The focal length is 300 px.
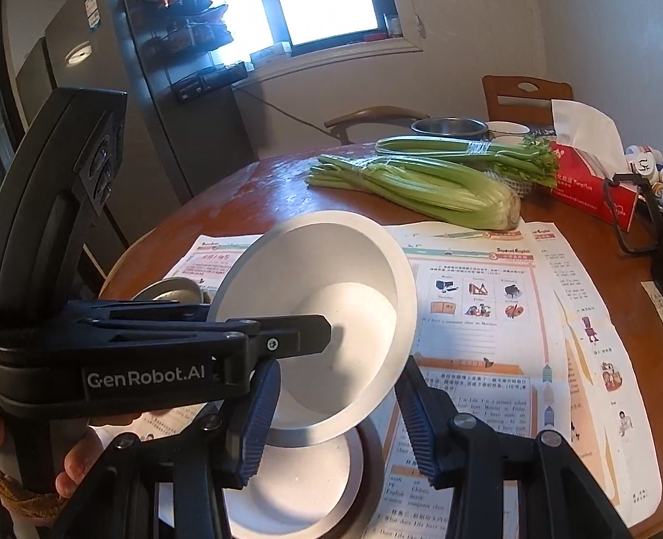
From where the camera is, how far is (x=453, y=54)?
102.4cm

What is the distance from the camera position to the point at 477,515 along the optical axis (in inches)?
1.58

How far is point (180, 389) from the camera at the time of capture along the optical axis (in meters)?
0.066

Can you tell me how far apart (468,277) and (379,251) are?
0.211 metres

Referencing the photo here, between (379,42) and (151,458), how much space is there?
1490mm

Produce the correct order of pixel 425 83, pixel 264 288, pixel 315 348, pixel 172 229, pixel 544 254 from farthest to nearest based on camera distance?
pixel 425 83, pixel 172 229, pixel 544 254, pixel 264 288, pixel 315 348

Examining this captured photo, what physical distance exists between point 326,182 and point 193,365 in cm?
53.0

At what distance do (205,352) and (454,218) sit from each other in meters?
0.369

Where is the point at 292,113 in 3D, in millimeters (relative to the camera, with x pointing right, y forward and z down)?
(-198, 1356, -777)

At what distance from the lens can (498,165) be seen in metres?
0.373

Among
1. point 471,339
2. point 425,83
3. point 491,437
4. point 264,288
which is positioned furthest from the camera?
point 425,83

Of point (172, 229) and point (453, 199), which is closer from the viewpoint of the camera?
point (453, 199)

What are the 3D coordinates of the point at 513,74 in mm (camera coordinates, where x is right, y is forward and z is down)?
(828, 995, -922)

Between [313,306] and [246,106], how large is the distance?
1517mm

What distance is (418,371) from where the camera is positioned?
10.1cm

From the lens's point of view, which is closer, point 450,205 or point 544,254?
point 544,254

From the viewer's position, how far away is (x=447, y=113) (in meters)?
1.203

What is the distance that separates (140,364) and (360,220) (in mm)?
109

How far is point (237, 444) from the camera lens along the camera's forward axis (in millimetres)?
69

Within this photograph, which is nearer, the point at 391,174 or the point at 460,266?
the point at 460,266

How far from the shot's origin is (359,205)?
479mm

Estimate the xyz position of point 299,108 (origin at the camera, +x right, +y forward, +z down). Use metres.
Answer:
(-0.157, 1.335, -0.792)

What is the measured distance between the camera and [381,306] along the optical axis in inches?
5.92
